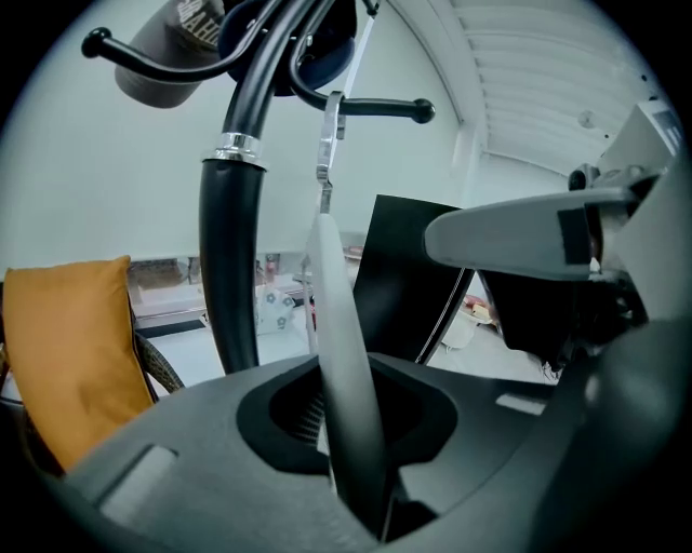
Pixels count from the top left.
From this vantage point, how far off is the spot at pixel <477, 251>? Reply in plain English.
The spot at pixel <477, 251> is at a depth of 62 mm.
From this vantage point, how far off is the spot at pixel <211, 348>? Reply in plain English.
The spot at pixel <211, 348> is at a depth of 515 mm.
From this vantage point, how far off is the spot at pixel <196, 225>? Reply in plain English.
The spot at pixel <196, 225> is at a depth of 373 mm.
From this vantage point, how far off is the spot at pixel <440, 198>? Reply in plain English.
The spot at pixel <440, 198> is at a depth of 1650 mm.
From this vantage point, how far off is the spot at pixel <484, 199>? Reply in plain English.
The spot at pixel <484, 199> is at a depth of 2090 mm.
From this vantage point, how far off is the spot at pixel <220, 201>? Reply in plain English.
The spot at pixel <220, 201> is at a depth of 93 mm.
